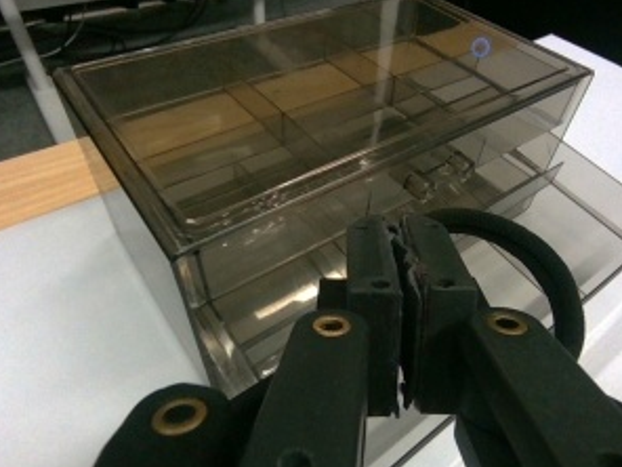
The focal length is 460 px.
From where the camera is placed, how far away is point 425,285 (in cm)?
7.8

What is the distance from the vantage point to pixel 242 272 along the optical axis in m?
0.166

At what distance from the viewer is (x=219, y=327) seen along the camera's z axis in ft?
0.553

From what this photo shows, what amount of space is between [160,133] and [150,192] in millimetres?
87

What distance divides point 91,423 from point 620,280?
11.85 inches

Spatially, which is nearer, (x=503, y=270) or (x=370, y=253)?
(x=370, y=253)

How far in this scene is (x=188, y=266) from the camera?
145mm

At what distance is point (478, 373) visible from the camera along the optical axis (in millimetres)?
67

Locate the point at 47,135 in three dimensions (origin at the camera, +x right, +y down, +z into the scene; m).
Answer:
(-0.781, -0.291, 1.424)

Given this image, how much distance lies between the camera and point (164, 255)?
5.55 inches

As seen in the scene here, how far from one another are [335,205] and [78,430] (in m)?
0.150

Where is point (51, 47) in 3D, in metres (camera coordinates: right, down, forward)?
(-0.923, -0.666, 1.711)

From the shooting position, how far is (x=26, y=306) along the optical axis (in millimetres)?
248

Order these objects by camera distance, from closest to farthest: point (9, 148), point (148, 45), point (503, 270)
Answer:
point (503, 270)
point (9, 148)
point (148, 45)

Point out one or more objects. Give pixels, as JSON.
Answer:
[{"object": "smoky see-through drawer box", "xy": [305, 102]}, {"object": "black ring-shaped band", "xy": [547, 270]}]

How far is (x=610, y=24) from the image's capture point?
0.825m

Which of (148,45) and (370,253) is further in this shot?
(148,45)

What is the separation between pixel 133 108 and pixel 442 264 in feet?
0.628
